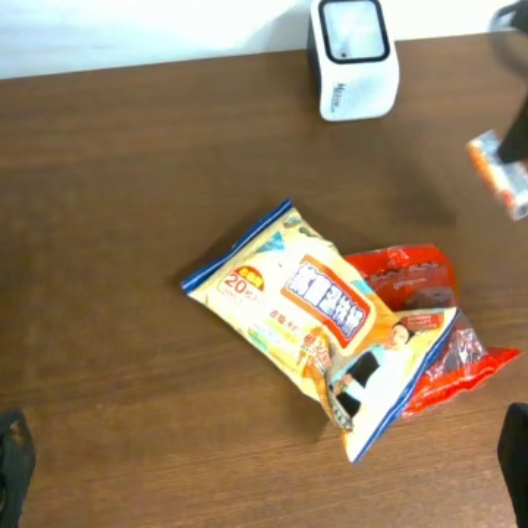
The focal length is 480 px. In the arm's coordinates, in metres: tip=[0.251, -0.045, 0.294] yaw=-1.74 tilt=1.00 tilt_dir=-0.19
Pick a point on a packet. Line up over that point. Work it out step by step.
Packet: pixel (283, 288)
Going straight down, the gripper lands at: (255, 518)
Gap right in the picture ~ 0.021 m
Gap up in the picture ~ 0.171 m
Picture right, in the arm's axes = (cos(yaw), sin(yaw)) = (cos(-1.74), sin(-1.74)) = (-0.168, -0.986)
Picture up, in the arm's axes = (-sin(yaw), cos(yaw)) = (0.986, -0.168)
Move = gap right * picture right + gap up * picture up = 0.021 * (-0.168, -0.986) + 0.171 * (0.986, -0.168) = (0.165, -0.049) m
Goal = tip + move = (0.251, -0.045) + (0.165, -0.049) = (0.416, -0.094) m
Length of the move = sqrt(0.165**2 + (-0.049)**2) = 0.172 m
Lined up already (within 0.02 m)? 0.172 >= 0.02, so no
